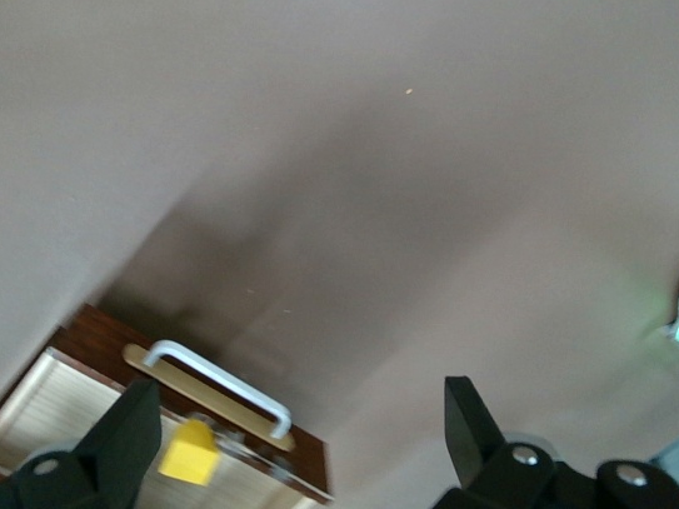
Operator: How broad is the yellow block at x=191, y=453? A rough figure will do. Write numbers in words.
Robot: Fifty millimetres
Operator: So how far away from us is the white handle at x=164, y=347 in this picture? A rough figure will do. Write numbers in words.
Robot: Four hundred seventy-four millimetres
